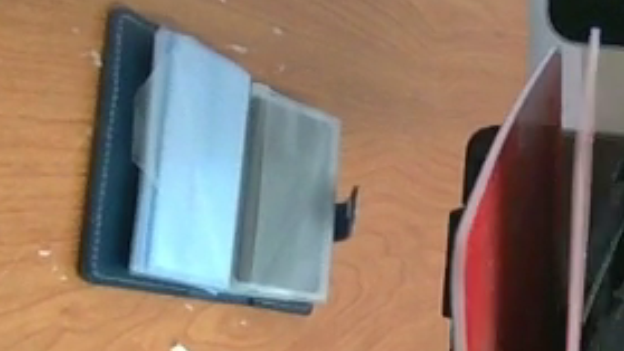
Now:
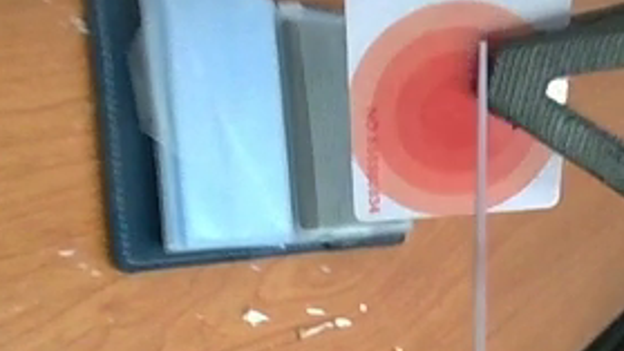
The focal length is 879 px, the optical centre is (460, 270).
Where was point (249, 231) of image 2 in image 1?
[197, 270]
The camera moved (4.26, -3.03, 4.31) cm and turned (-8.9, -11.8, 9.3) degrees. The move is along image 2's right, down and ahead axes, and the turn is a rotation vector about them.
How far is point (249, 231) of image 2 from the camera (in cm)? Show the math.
In image 1: (197, 270)
Lens distortion: small
Without the rotation = (197, 270) rotated by (8.9, 11.8, -9.3) degrees = (376, 162)
Parallax in x = 376 - 249 = 127 px
Pixels from centre = 376 - 460 = -84 px
Depth = (focal length * move right - pixels from centre * move ahead) / parallax = (879 * 4.26 - (-84) * 4.31) / 127 = (3744.54 - (-362.04)) / 127 = 4106.58 / 127 = 32.3 cm
